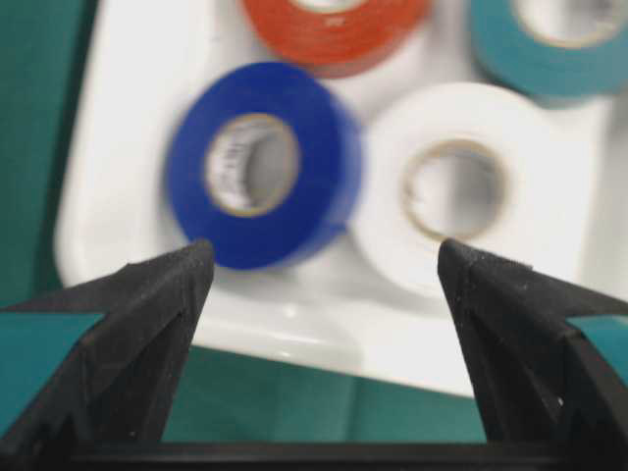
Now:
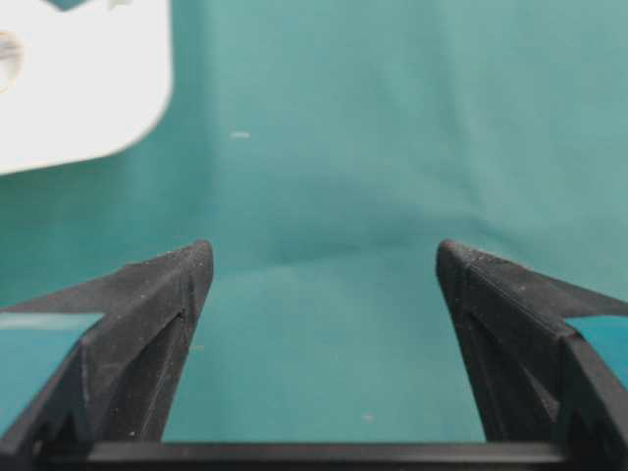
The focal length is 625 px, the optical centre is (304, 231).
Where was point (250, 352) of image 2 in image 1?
out of view
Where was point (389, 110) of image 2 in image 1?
out of view
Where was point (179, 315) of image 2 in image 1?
on the gripper
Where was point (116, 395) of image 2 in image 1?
on the gripper
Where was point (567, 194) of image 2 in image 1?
out of view
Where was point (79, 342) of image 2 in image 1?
on the gripper
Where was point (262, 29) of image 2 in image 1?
out of view
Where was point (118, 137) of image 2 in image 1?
out of view
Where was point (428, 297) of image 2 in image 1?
out of view
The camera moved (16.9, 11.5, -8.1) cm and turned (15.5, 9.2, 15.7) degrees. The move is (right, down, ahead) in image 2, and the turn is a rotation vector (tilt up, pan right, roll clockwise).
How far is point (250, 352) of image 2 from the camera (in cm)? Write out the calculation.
In image 1: out of view, so can't triangulate
Depth ≈ 27.2 cm
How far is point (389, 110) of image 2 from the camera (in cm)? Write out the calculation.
In image 1: out of view, so can't triangulate
Depth ≈ 30.0 cm
